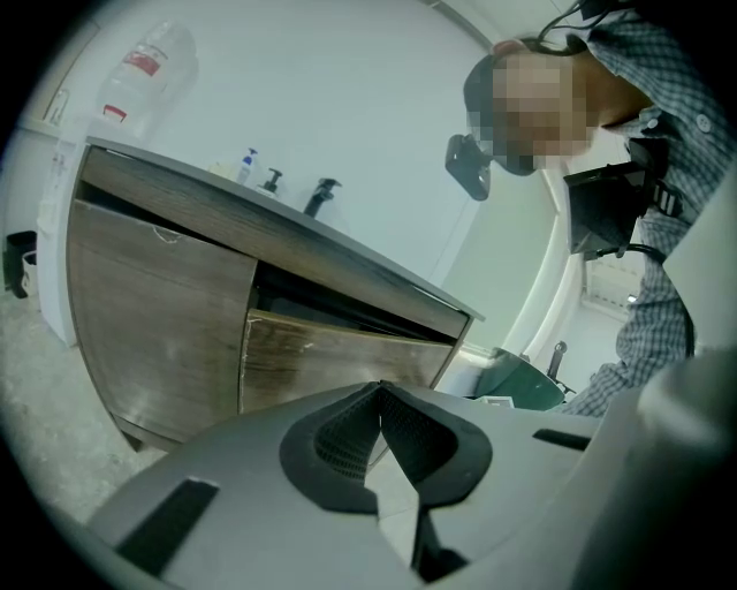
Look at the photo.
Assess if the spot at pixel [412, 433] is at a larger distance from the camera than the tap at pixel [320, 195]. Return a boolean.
false
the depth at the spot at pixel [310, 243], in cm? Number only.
19.3
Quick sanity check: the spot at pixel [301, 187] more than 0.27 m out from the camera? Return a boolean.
true
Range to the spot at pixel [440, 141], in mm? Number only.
658
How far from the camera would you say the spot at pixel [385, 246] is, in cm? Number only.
73.5
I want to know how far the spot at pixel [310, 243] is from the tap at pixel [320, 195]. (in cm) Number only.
38.5
